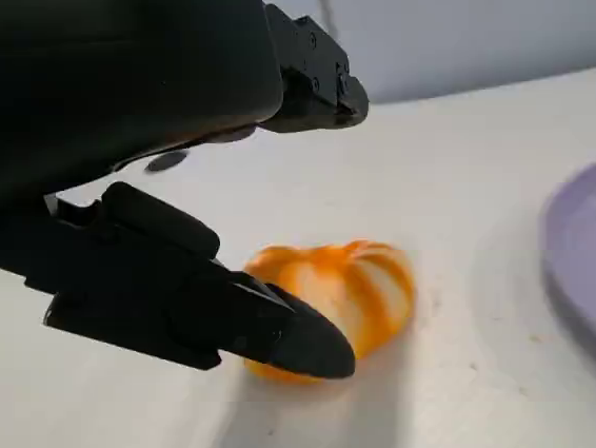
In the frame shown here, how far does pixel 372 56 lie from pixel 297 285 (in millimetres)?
351

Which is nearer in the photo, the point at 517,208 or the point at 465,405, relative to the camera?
the point at 465,405

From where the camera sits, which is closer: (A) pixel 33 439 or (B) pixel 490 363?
(B) pixel 490 363

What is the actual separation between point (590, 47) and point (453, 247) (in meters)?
0.315

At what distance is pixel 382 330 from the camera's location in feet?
0.733

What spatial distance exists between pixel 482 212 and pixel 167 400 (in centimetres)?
24.4

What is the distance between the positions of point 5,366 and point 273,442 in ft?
0.778

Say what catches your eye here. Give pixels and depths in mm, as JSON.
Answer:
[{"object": "tabletop", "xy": [452, 386], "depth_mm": 200}, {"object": "bread roll", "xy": [341, 291], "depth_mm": 218}]

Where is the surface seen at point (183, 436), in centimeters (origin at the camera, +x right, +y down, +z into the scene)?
(-6.0, 11.3, 21.8)

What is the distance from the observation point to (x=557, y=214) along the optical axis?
0.238 metres

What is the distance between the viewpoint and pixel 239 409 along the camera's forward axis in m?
0.222

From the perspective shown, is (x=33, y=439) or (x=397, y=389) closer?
(x=397, y=389)

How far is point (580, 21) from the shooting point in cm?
41.2

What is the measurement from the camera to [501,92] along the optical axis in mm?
457

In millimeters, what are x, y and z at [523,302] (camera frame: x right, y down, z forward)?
(123, 43, 228)

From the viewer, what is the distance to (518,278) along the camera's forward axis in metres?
0.242

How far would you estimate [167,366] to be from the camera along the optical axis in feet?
0.866

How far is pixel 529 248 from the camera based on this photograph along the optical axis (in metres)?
0.259
